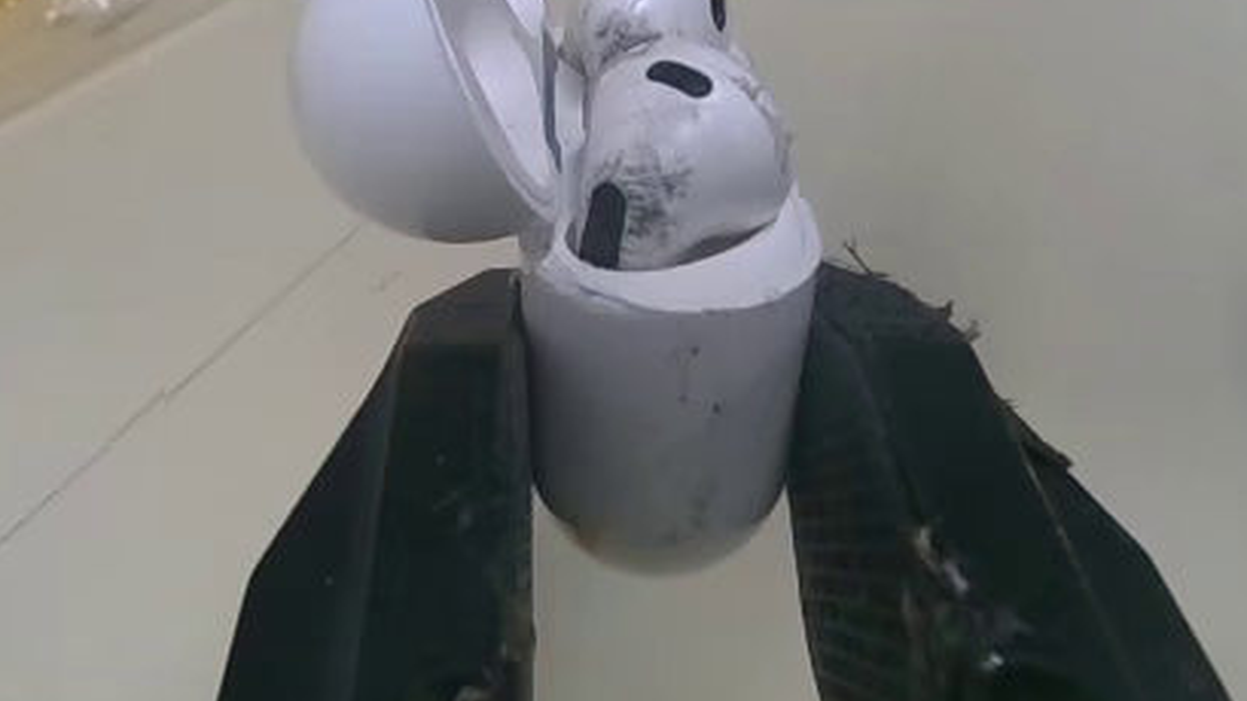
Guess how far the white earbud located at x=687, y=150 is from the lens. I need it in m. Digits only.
0.073
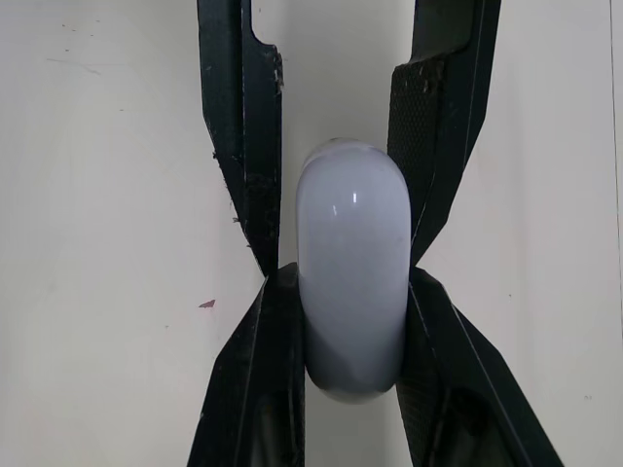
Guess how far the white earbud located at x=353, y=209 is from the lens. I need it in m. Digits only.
0.063
